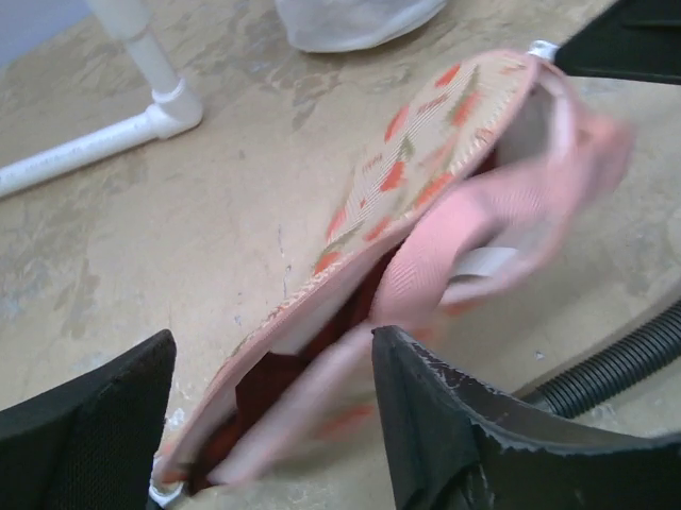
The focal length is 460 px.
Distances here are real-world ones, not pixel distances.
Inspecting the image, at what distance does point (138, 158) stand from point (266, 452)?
338 millimetres

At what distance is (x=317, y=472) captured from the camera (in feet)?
0.969

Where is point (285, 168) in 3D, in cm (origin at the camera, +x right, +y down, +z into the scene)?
(-4.9, -7.6, 39.8)

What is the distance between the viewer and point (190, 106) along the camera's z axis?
41.1cm

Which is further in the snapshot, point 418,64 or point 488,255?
point 418,64

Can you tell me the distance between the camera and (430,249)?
0.607 ft

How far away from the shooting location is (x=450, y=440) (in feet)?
0.300

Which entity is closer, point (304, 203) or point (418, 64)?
point (304, 203)

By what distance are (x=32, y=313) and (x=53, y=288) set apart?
28 mm

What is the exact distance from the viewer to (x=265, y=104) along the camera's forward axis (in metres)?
0.432

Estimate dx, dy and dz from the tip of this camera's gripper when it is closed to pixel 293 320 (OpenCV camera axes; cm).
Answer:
(0.0, 0.0, 3.9)

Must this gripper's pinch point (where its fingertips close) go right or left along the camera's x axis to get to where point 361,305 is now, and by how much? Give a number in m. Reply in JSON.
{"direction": "right", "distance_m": 0.028}

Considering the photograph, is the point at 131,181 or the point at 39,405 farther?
the point at 131,181

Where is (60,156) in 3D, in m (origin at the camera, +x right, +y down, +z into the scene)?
(-0.271, -0.095, 0.420)

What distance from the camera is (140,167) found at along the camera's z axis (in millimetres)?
428

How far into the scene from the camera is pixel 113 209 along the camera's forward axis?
414mm

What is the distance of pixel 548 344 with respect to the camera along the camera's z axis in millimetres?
305

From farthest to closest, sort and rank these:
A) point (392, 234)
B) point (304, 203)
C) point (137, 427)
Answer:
point (304, 203), point (392, 234), point (137, 427)

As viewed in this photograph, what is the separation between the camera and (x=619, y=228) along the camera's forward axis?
1.076 ft

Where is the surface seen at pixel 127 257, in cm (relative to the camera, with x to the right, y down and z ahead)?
(-18.9, 0.2, 38.9)

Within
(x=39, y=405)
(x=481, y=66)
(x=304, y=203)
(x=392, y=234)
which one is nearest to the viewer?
(x=39, y=405)

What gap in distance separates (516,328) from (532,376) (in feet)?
0.104

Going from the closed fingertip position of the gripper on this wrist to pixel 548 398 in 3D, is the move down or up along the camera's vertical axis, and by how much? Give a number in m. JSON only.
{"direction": "down", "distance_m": 0.058}

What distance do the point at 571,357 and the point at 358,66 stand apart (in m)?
0.305

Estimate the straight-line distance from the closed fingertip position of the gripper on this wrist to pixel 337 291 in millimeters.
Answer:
49

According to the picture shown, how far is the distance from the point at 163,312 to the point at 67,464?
0.299m

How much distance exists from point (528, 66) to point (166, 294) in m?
0.299
